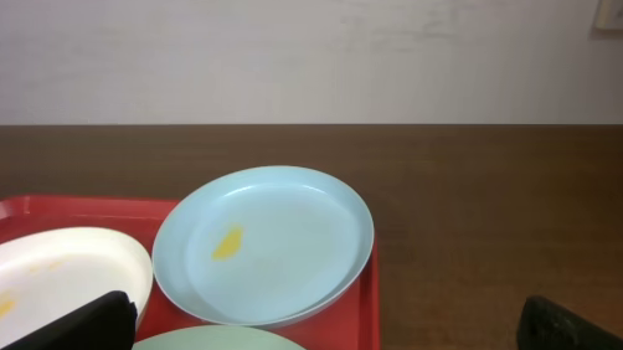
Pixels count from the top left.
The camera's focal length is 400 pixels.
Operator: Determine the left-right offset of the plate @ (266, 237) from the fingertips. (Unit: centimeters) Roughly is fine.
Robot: Left: 5 cm
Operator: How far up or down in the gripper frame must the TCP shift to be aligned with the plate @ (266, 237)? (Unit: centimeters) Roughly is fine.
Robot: Down: 14 cm
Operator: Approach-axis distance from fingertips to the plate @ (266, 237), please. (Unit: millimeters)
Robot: Roughly 238 mm
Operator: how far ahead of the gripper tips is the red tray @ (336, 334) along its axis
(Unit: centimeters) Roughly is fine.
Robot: Roughly 14 cm
